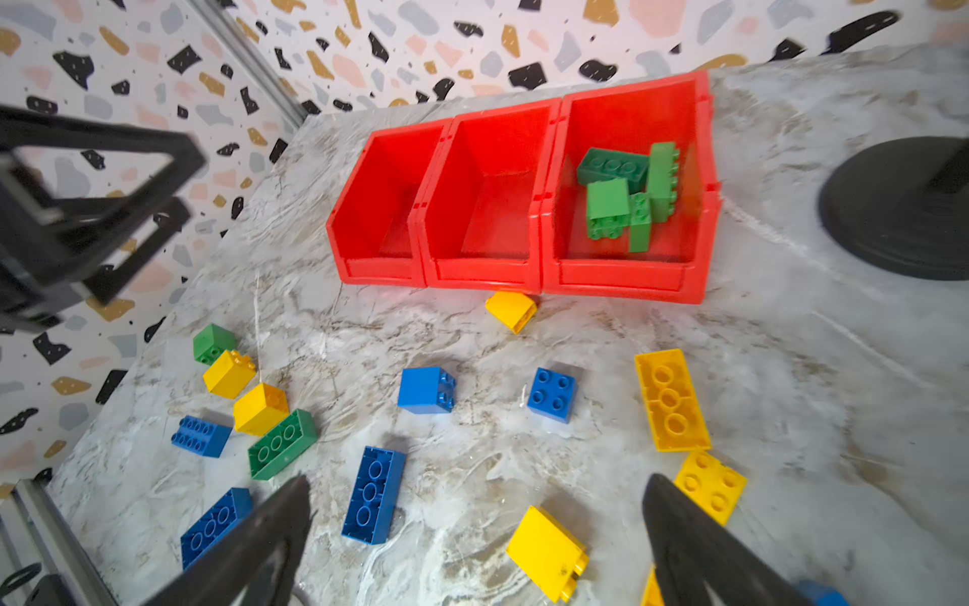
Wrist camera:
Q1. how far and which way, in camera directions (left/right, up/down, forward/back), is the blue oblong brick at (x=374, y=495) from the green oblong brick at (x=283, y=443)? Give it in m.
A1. right: 0.105 m / down: 0.023 m / back: 0.047 m

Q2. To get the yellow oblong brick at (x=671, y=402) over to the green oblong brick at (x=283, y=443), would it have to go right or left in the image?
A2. left

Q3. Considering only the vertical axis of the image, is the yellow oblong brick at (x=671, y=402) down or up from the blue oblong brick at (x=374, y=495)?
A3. up

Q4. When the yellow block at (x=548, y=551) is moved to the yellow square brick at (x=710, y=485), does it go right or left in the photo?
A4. right

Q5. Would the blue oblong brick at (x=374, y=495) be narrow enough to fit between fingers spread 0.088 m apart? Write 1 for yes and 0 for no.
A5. 1

